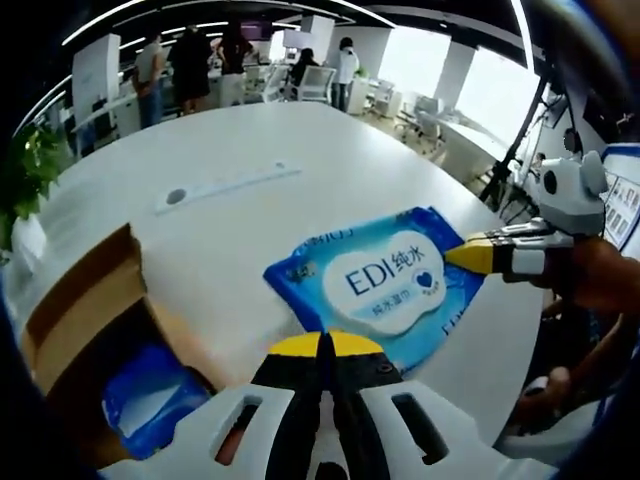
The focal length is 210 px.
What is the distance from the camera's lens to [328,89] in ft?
8.030

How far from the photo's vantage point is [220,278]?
220 millimetres

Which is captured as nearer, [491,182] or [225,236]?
[225,236]

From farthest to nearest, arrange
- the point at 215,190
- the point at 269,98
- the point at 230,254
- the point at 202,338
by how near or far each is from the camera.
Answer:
the point at 269,98 → the point at 215,190 → the point at 230,254 → the point at 202,338

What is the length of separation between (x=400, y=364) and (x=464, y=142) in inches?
81.54

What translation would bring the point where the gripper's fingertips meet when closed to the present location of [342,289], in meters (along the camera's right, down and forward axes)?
(0.012, -0.018, 0.011)

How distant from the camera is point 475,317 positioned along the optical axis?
24.0cm

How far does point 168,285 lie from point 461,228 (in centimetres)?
50.7

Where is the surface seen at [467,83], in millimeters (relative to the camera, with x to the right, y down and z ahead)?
(2948, -3271, 2788)

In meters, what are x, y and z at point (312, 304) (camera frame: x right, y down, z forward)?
(-0.009, 0.039, 0.124)

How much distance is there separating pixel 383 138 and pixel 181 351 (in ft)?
2.436

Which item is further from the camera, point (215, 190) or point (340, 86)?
point (340, 86)

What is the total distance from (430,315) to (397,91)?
4890mm

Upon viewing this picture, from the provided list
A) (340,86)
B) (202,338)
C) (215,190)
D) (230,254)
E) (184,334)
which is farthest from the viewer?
(340,86)

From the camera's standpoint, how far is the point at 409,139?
3194mm

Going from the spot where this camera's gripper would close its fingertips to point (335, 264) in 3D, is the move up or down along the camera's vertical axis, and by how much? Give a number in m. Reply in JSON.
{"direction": "up", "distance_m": 0.033}

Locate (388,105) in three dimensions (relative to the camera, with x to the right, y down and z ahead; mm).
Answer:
(1283, -2803, 3683)

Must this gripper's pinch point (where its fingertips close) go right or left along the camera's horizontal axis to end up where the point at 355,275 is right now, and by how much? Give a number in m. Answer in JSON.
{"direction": "right", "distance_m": 0.022}

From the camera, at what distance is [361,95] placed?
3448mm

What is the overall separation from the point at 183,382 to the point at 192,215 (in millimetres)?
246

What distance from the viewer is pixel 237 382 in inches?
5.93

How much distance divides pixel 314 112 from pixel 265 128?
28.9 cm

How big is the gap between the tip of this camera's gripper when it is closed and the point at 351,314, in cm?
1.8

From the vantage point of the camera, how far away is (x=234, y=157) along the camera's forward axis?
40.0 cm

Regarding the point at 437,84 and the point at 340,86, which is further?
the point at 437,84

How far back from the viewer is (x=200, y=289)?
0.204 m

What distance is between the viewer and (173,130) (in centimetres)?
48.6
